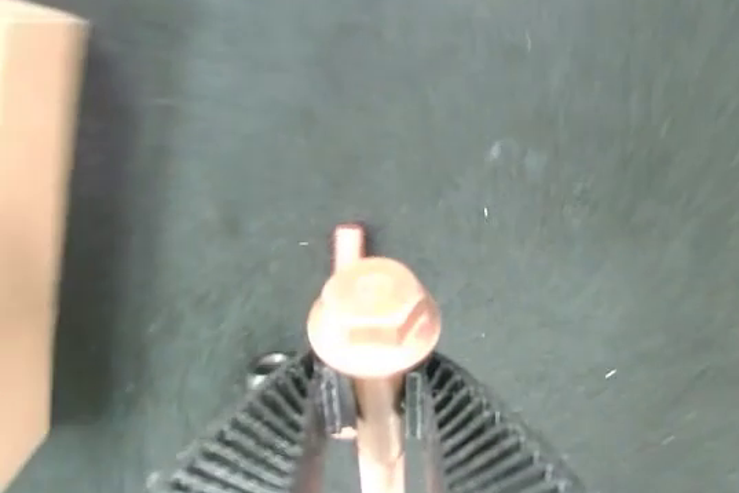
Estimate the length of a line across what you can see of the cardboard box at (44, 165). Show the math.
Actual size ≈ 15.2 cm
Edge pixels: (44, 7), (44, 441)
Apparent size = 441 - 7 = 434 px
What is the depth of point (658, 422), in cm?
22.8
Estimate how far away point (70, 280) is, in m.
0.218
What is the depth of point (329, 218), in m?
0.208
